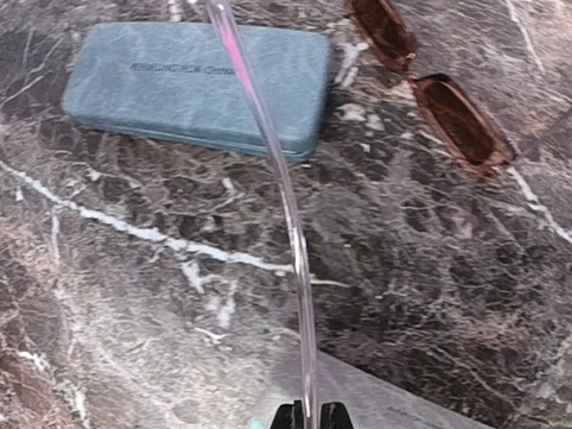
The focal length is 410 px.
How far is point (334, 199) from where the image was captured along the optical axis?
0.735 feet

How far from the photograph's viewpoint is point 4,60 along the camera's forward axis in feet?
0.922

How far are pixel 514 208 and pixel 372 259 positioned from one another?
8.9cm

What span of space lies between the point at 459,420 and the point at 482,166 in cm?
13.2

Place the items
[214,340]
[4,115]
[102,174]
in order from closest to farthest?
[214,340]
[102,174]
[4,115]

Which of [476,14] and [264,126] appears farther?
[476,14]

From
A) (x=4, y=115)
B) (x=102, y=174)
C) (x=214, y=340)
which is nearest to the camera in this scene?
(x=214, y=340)

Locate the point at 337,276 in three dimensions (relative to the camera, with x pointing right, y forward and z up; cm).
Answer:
(2.8, 21.7, -3.3)

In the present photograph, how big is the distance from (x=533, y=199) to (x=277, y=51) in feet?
0.552

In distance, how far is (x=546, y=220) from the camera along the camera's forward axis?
20.4 cm

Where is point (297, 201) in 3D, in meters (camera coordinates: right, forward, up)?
(0.006, 0.227, 0.007)

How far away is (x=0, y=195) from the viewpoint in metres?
0.259

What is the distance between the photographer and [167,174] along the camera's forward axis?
0.240m

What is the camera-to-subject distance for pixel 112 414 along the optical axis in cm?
22.3

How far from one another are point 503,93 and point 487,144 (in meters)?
0.061

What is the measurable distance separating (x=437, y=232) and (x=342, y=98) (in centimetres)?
9.5

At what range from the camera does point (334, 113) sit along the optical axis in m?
0.231

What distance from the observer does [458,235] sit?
21.1 cm

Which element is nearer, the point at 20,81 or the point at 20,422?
the point at 20,422

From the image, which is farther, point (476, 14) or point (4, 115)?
point (4, 115)

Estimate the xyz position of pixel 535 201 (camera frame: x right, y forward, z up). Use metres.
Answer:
(0.146, 0.207, 0.008)

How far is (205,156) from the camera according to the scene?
0.781 feet
